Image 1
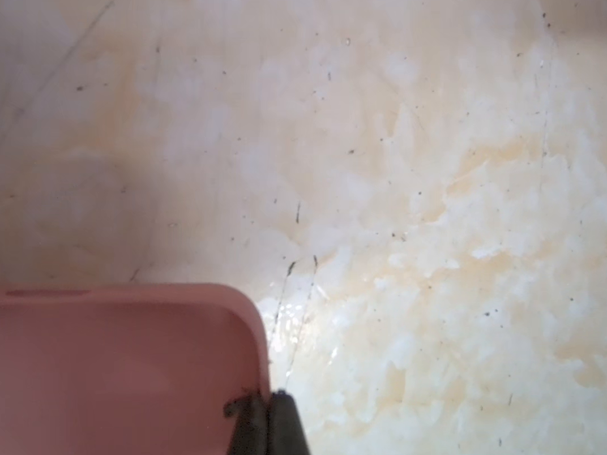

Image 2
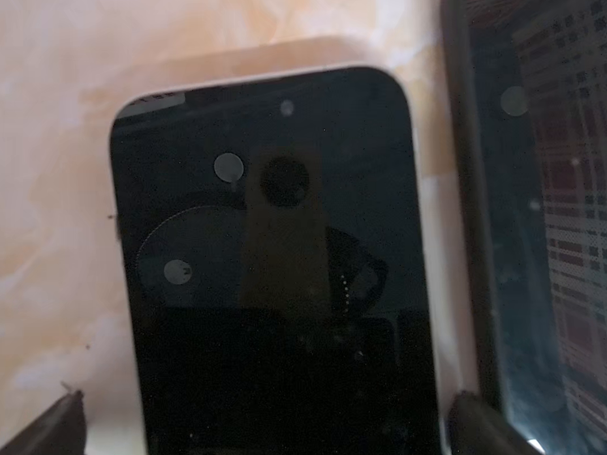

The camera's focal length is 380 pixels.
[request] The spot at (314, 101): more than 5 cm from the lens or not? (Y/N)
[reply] Y
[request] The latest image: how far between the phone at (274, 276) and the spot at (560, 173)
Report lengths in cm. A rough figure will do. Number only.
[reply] 7
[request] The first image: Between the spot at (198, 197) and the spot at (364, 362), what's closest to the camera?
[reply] spot at (198, 197)
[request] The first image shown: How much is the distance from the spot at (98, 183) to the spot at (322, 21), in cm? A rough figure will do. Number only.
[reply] 10
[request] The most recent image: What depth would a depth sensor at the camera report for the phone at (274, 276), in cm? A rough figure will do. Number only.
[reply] 9
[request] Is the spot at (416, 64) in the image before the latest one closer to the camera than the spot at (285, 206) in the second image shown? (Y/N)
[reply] N
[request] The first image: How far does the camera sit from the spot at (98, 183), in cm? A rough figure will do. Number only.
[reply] 12
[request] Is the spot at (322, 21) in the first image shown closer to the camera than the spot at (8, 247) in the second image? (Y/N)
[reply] N
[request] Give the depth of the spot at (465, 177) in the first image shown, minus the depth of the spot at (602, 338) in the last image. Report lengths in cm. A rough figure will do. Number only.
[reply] 9
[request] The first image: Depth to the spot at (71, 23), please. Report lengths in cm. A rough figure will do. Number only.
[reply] 11
